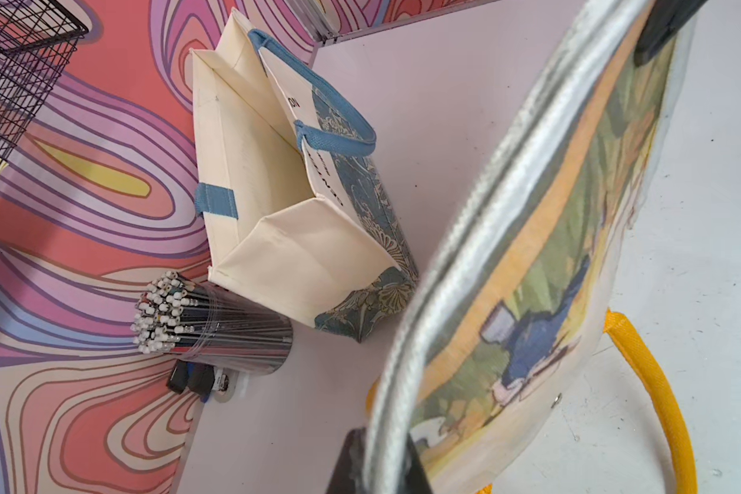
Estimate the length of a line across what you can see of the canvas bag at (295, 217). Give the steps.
Actual span ≈ 37.7 cm
Endpoints: (232, 10), (330, 331)
Span in the image = √((330 − 232)² + (331 − 10)²) = 336 px
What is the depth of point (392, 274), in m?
0.424
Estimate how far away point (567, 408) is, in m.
0.382
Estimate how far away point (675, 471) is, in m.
0.327
